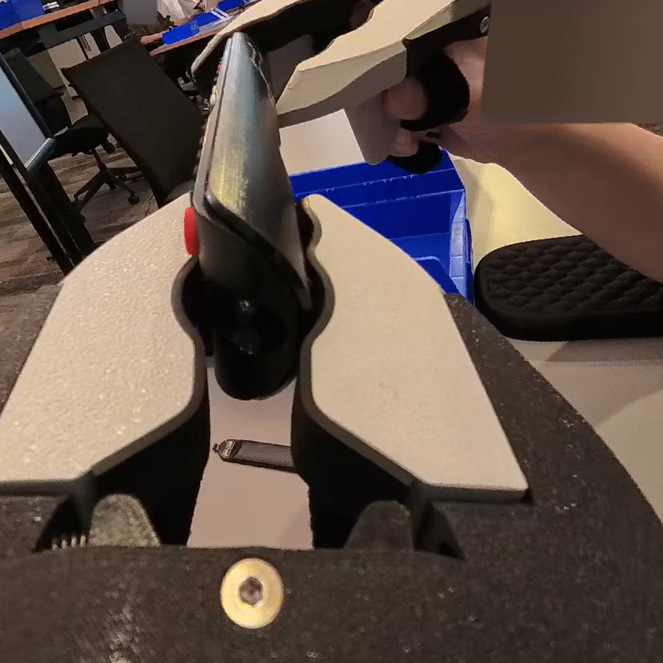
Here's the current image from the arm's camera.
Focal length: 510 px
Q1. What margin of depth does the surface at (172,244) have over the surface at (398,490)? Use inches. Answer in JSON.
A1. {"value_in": 1.2}

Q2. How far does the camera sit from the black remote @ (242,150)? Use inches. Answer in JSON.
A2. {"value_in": 4.0}

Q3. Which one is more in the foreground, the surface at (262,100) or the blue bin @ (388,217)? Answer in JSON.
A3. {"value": "surface at (262,100)"}

